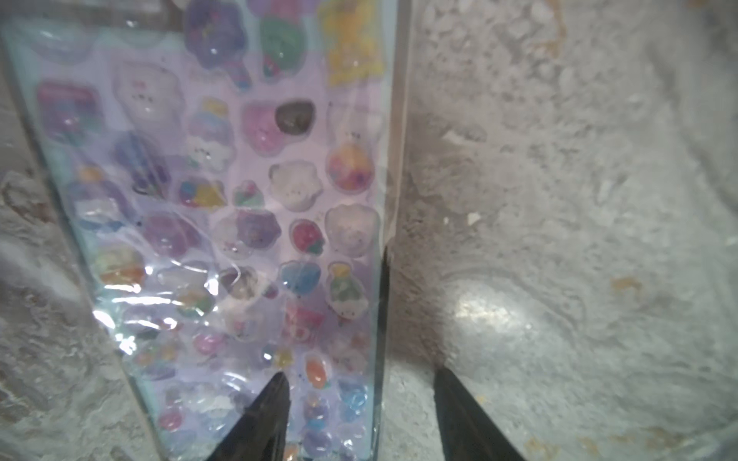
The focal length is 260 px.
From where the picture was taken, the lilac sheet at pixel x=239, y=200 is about 3.0in away.
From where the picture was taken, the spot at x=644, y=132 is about 2.5in away.
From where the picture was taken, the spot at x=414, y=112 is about 2.6in away.
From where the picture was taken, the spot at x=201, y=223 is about 3.1in away.
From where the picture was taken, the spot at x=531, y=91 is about 2.4in away.
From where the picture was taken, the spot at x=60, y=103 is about 2.7in away.
